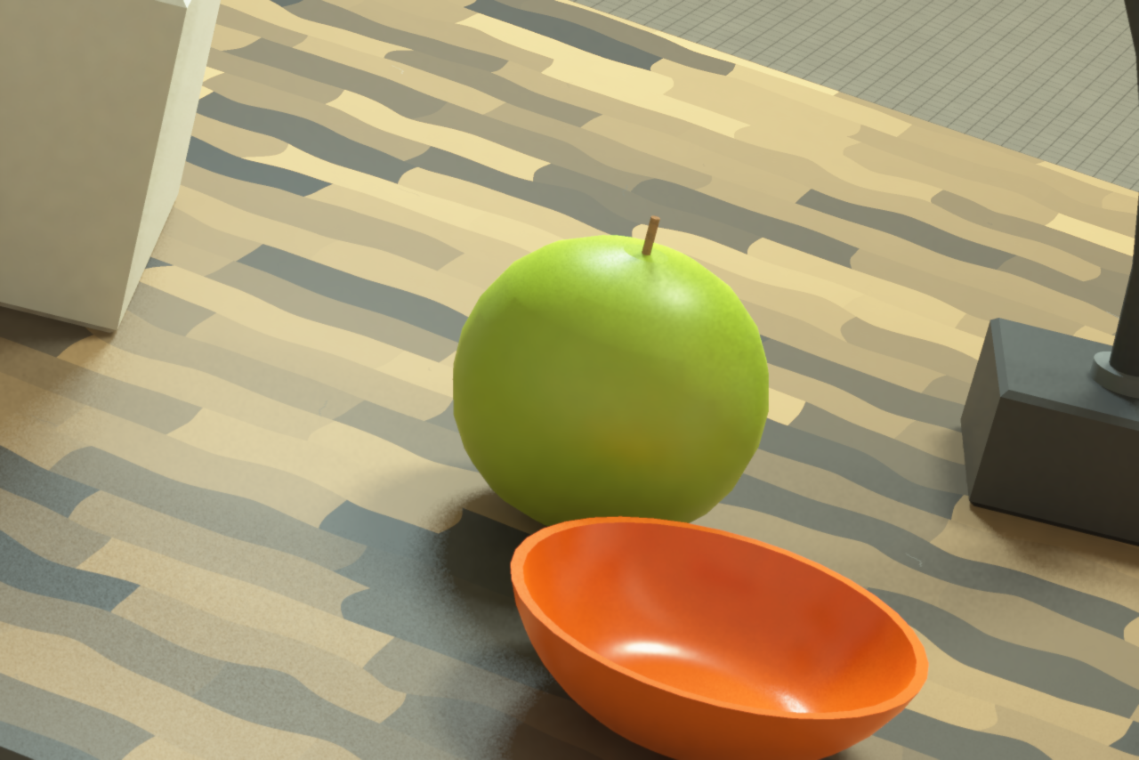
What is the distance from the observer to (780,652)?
1033 millimetres

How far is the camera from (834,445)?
1203mm

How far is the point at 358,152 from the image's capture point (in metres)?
1.343

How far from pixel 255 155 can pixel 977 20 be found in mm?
3910

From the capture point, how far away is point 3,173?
3.713ft

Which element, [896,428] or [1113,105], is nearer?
[896,428]

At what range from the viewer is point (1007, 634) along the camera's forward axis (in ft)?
3.622

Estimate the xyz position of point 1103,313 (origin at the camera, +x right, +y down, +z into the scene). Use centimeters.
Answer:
(17.7, -2.2, 137.4)

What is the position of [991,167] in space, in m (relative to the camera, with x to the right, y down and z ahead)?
(0.153, -0.077, 1.498)

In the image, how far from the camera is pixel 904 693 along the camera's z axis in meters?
0.980

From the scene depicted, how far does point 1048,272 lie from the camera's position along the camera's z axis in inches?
55.14

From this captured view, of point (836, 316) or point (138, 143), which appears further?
point (836, 316)

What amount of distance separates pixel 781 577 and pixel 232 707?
0.520 feet

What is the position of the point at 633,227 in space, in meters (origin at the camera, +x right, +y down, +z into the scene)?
(0.021, -0.049, 1.340)

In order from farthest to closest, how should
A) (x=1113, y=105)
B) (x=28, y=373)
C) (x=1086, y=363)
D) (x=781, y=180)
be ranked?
(x=1113, y=105)
(x=781, y=180)
(x=1086, y=363)
(x=28, y=373)

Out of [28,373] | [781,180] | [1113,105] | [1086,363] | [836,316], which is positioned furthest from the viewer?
[1113,105]

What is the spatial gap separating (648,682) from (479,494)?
16.4 centimetres

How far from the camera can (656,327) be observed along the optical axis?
3.466 ft

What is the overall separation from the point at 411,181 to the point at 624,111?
0.146 m

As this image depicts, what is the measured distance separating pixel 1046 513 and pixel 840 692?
7.22 inches

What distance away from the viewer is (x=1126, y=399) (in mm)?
1188

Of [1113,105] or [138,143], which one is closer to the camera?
[138,143]

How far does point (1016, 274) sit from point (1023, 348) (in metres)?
0.185
